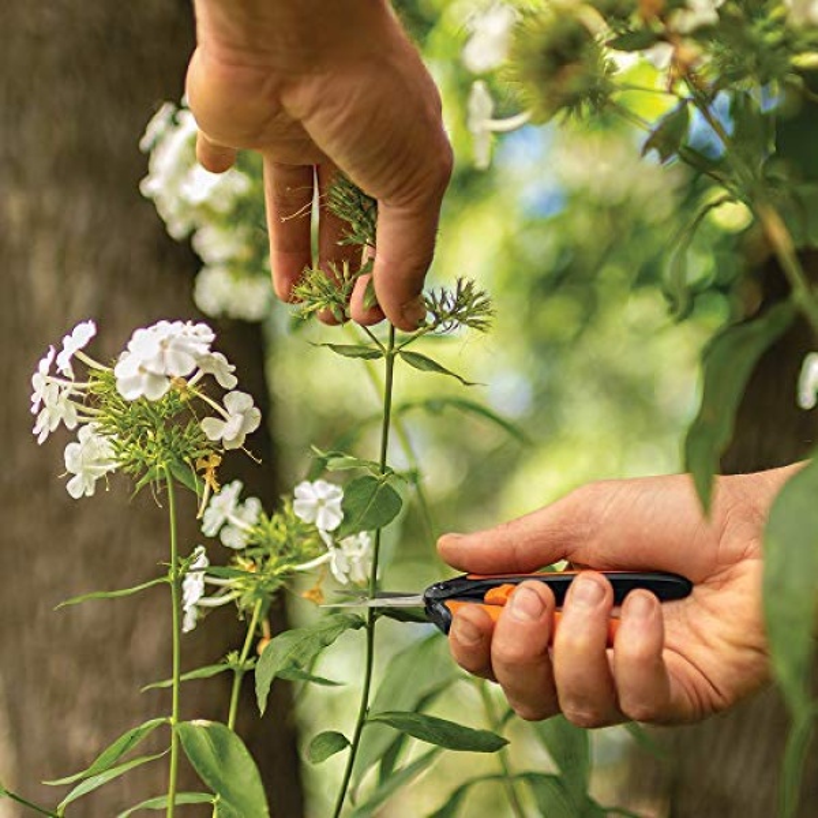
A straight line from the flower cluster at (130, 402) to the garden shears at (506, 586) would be 18.6 cm long.
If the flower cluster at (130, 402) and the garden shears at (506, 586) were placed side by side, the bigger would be the garden shears.
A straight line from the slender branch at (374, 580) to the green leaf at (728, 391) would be 27.3 cm long.
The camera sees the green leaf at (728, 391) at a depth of 64.4 cm.
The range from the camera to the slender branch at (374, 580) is 87.4 cm.
